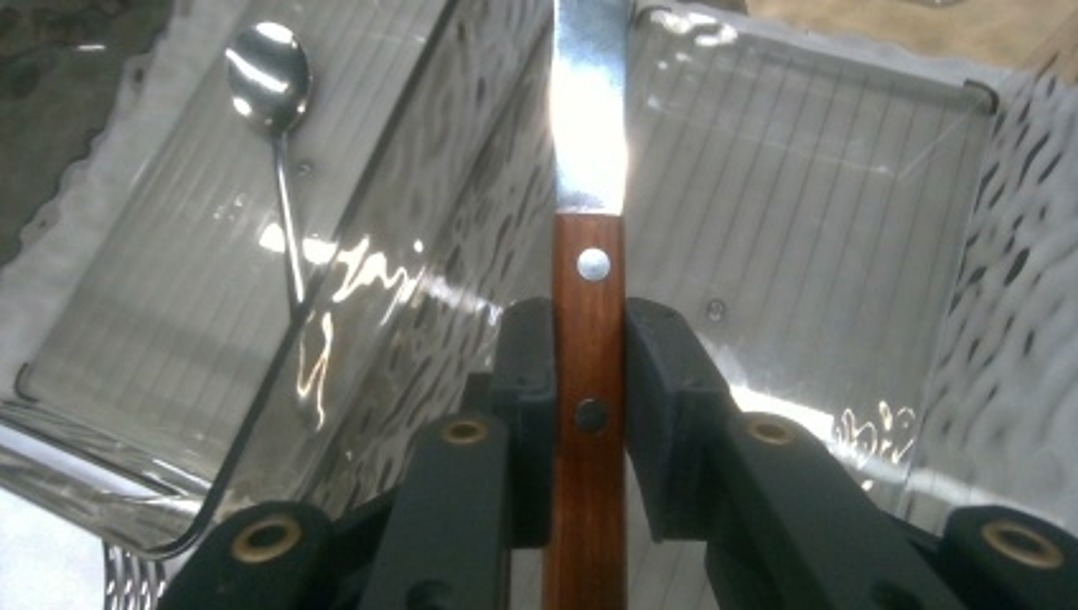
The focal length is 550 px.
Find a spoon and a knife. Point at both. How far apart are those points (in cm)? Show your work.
Spoon: pixel (270, 77), depth ~ 23.2 cm
Knife: pixel (586, 550), depth ~ 8.2 cm
Offset in the image plane ~ 17.8 cm
Depth offset = 23.2 - 8.2 = 15.0 cm
Straight-line distance = sqrt(offset in the image plane**2 + depth offset**2) = sqrt(17.8**2 + 15.0**2) = 23.3 cm
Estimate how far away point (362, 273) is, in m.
0.156
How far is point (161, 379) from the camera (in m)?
0.216
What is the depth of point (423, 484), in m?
0.059
